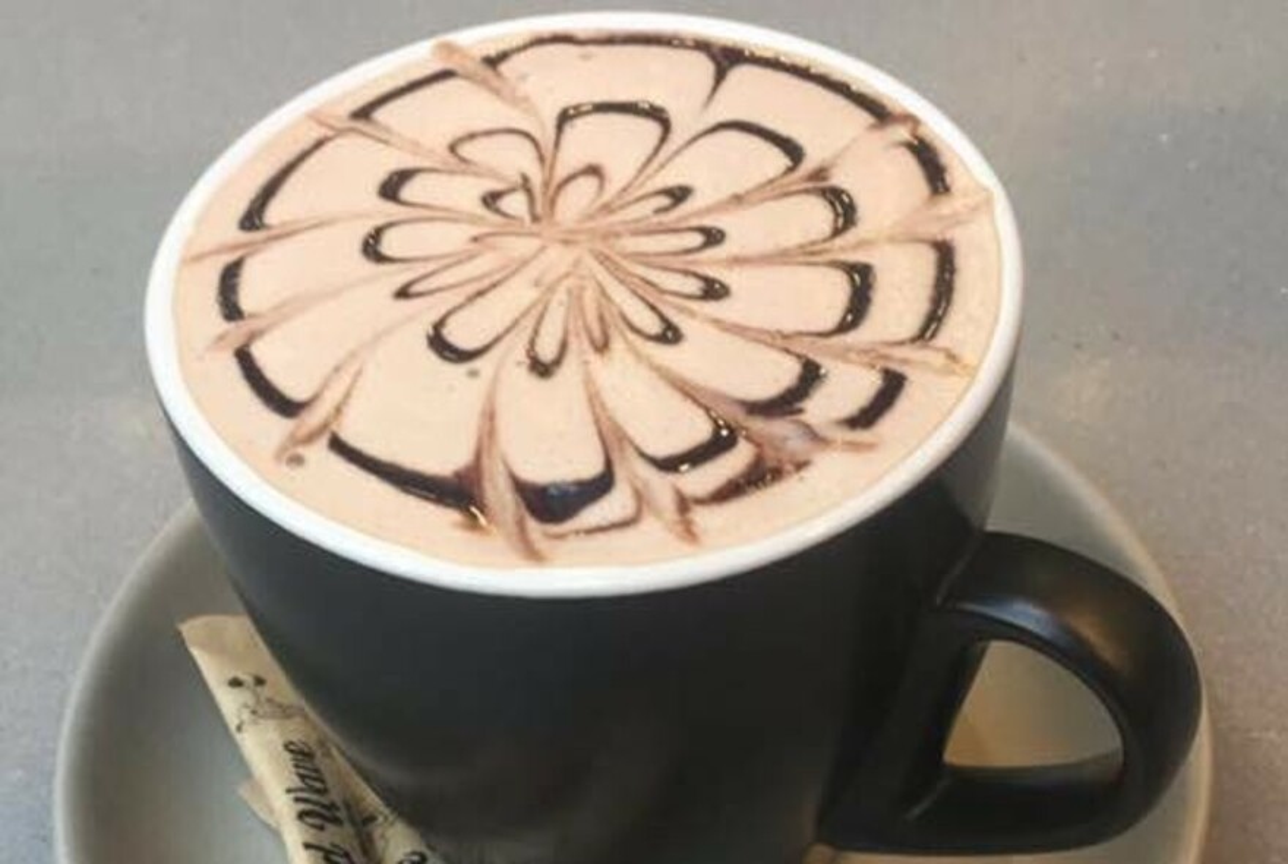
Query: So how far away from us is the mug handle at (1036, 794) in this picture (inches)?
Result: I'd estimate 13.3 in.
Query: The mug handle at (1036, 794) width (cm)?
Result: Roughly 3.2 cm.
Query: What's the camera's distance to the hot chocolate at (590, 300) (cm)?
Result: Its depth is about 33.0 cm.
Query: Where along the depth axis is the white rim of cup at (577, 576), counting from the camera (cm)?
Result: About 29.9 cm.
